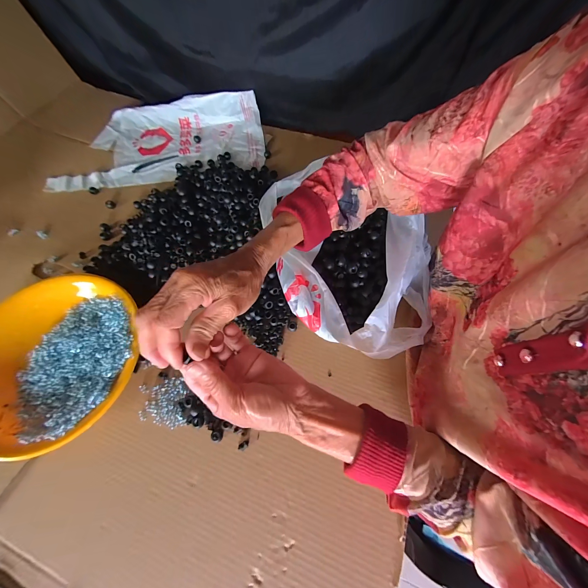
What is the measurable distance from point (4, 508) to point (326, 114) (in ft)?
2.739

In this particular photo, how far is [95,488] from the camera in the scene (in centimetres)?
32.1

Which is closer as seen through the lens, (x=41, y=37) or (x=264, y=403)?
(x=264, y=403)

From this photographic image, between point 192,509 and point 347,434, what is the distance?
228 millimetres

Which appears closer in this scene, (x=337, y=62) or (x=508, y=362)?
(x=508, y=362)

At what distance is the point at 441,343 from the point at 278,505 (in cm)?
28.4

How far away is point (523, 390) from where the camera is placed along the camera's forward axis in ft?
0.628

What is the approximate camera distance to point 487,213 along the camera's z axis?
0.748 feet

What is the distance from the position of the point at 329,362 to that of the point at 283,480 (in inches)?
6.21

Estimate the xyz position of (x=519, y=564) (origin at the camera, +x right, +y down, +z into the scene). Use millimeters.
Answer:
(168, 201, 189)

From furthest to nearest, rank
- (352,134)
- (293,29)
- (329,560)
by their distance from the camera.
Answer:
(352,134), (293,29), (329,560)

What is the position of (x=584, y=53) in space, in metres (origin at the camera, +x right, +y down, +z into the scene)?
(0.170, -0.141, 0.149)

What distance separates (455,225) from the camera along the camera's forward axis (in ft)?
0.868

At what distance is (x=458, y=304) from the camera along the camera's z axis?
308mm

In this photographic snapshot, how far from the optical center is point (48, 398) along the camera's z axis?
1.129 feet

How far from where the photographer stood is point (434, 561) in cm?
32.2

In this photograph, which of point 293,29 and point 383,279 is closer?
point 383,279

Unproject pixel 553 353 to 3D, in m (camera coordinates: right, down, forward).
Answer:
(0.172, 0.040, 0.168)

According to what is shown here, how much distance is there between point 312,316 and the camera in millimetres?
355

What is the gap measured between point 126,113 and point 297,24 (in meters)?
0.449

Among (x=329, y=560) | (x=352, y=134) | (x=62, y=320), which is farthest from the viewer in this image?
(x=352, y=134)

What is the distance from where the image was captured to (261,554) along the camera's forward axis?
286mm

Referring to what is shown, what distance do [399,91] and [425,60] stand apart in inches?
2.29
